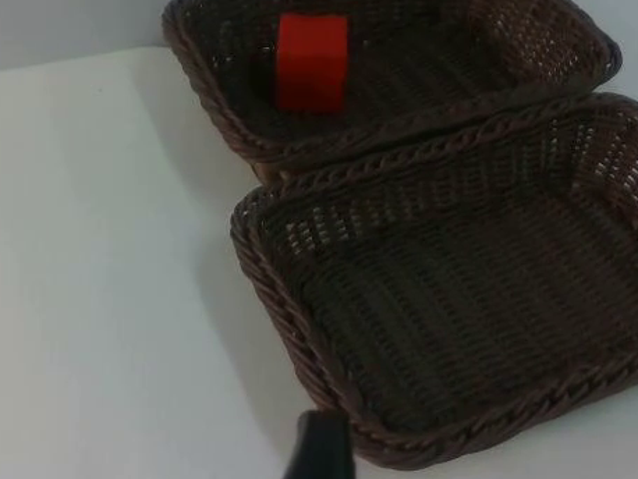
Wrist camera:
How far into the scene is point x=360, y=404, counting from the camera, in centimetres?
42.1 centimetres
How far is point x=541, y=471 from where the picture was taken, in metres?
0.471 metres
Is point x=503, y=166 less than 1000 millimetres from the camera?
yes
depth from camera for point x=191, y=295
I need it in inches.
21.0 inches
